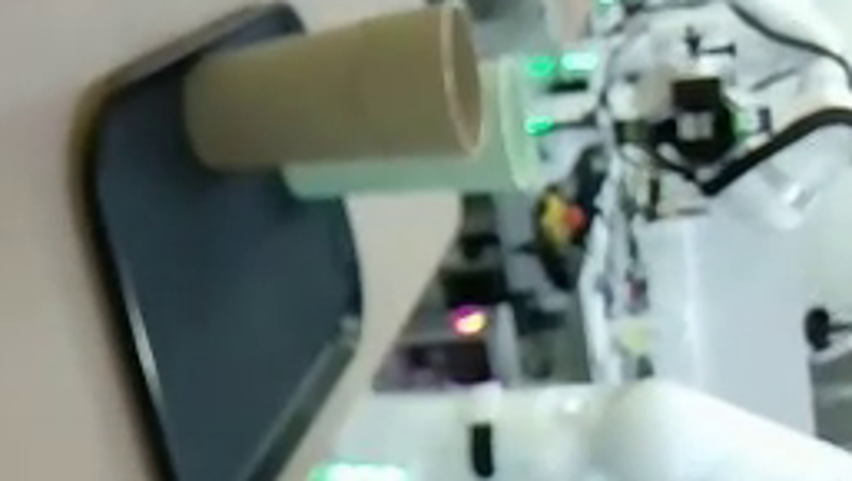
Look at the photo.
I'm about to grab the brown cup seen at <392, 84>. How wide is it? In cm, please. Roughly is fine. 7
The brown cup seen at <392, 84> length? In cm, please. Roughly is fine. 17
